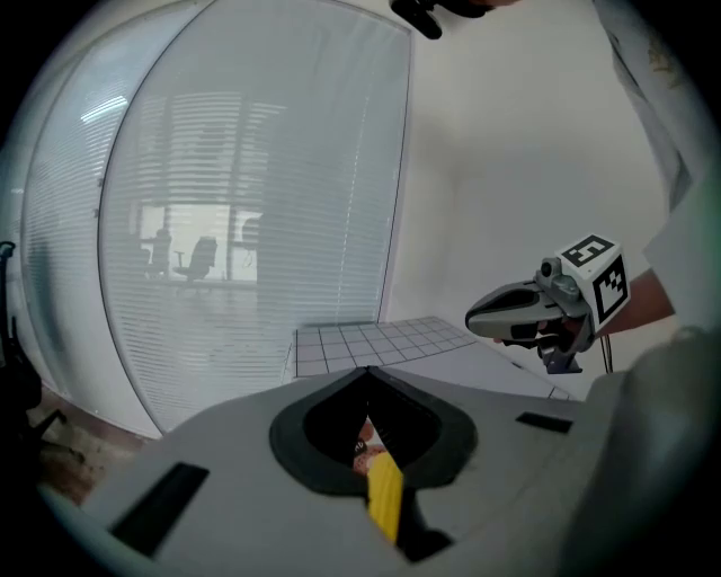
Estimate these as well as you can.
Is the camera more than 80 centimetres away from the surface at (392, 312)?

No.

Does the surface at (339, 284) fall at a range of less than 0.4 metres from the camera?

No.

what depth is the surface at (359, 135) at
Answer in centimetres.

Somewhere near 44.4 centimetres.

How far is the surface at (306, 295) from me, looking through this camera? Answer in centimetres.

It's roughly 51.8 centimetres from the lens.

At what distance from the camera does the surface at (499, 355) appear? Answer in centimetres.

It's 43.8 centimetres away.

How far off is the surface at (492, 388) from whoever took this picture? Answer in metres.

About 0.307 metres.

